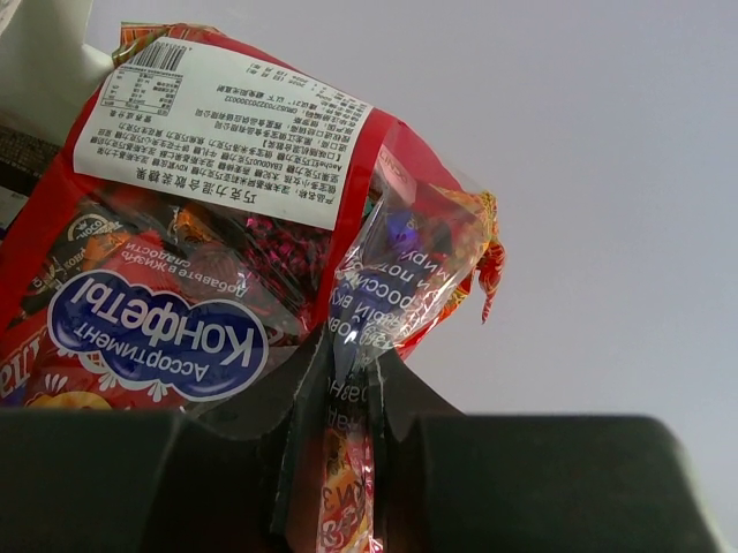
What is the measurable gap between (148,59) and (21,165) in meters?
0.128

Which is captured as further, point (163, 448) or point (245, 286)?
point (245, 286)

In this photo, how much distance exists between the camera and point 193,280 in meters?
0.148

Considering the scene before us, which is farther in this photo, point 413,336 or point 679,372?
point 679,372

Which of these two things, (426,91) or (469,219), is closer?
(469,219)

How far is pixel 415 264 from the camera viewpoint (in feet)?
0.442

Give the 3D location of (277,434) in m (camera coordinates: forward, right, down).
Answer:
(0.062, -0.013, 0.021)

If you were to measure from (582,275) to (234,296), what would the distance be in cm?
34.7

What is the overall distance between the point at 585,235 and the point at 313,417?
35.9 centimetres

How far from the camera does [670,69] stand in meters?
0.325

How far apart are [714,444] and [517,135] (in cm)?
35.6

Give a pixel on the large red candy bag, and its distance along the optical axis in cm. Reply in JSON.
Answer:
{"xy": [219, 266], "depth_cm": 14.9}

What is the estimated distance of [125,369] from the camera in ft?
0.453

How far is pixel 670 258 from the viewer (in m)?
0.377

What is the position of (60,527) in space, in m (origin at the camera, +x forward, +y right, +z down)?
(0.029, -0.020, 0.016)

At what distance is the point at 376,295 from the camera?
0.128m

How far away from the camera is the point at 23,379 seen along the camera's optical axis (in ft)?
0.458

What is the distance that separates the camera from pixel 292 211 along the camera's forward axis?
14.9 cm
